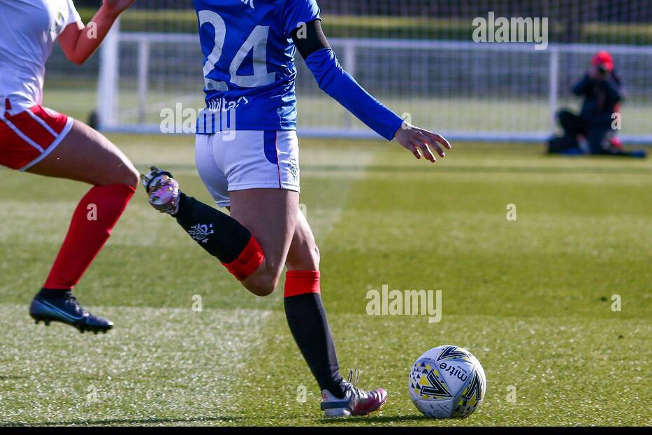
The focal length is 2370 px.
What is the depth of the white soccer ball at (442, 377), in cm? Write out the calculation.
Opposite edges: (407, 382), (486, 382)
Real size ≈ 29.4 cm
Size in the image = 486 − 407 = 79 px
Distance = focal length × real size / size in the image = 2370 × 29.4 / 79 = 882.0 cm
